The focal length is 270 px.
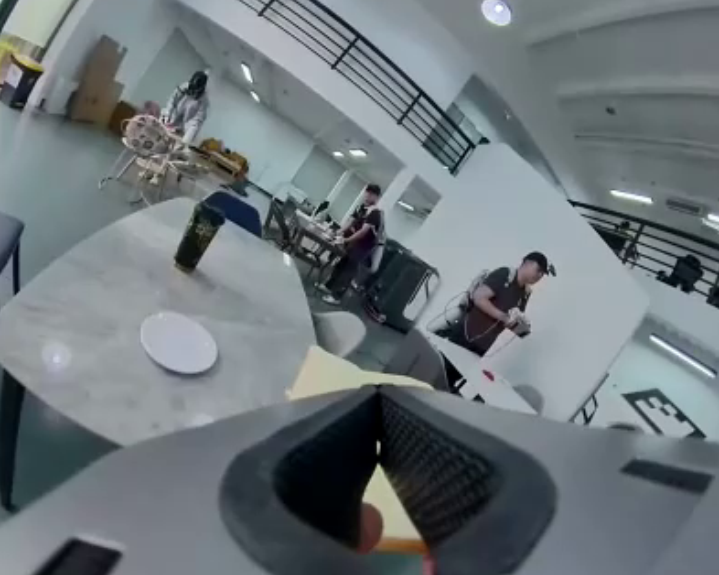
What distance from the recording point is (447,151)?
456.4 cm

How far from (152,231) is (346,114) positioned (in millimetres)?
4101

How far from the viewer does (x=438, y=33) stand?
3.52 meters

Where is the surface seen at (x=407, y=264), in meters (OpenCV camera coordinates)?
(0.633, -0.298, 3.619)

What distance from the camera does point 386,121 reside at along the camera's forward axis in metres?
4.04

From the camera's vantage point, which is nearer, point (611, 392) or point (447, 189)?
point (611, 392)

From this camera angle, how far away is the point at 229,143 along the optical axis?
5.57 metres

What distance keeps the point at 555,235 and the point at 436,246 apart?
1.85 meters

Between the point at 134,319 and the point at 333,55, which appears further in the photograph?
the point at 333,55

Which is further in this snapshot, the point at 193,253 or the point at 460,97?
the point at 460,97

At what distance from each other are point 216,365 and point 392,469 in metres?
0.52

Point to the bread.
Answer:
[330, 374]

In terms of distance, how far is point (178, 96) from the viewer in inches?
91.23

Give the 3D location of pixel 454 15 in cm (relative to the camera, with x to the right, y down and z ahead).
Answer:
(162.3, -462.4, 321.0)

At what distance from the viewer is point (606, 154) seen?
14.728 ft

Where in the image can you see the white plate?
(178, 343)

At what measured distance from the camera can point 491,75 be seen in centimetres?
391.5

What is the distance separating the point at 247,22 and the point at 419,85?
3045 millimetres

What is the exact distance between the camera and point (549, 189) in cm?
289.1
